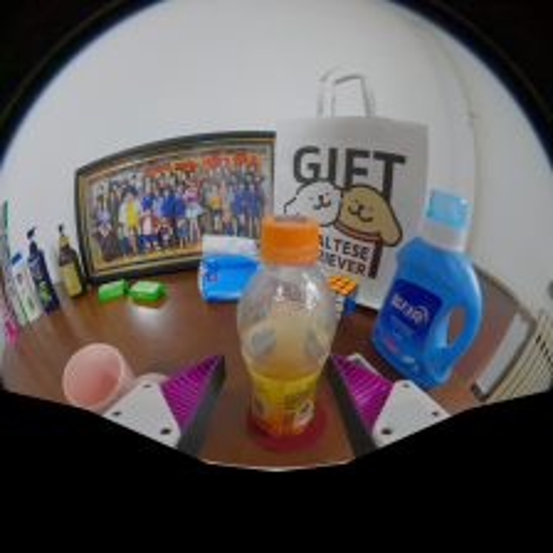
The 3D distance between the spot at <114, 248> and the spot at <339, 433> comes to 63.7 centimeters.
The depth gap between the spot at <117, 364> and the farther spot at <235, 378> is 9.0 centimeters.
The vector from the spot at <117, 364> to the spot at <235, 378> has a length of 15.5 centimeters.
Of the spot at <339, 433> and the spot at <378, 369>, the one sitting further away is the spot at <378, 369>.
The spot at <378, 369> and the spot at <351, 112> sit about 79.0 centimeters from each other.
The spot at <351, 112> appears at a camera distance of 56.9 centimeters.
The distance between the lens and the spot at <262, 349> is 11.1 centimeters.
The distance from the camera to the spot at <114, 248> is 46.1 centimeters.
